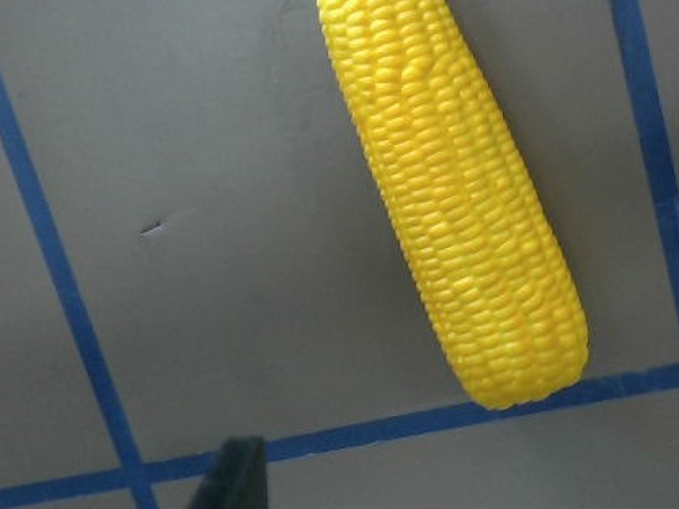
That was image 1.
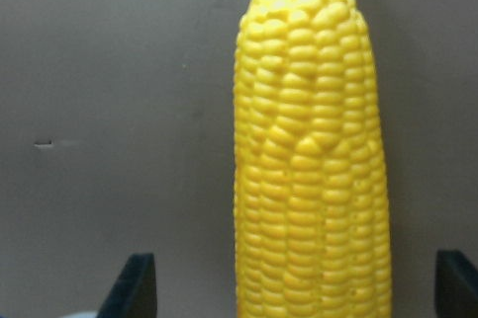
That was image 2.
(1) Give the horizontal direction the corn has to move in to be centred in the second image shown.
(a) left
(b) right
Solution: (a) left
